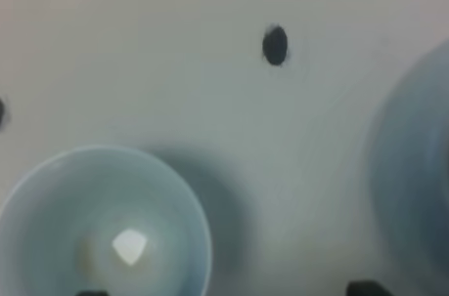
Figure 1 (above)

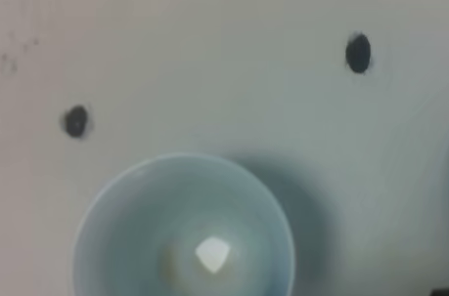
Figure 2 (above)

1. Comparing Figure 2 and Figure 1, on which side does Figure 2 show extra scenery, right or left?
left
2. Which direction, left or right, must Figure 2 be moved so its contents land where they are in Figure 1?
left
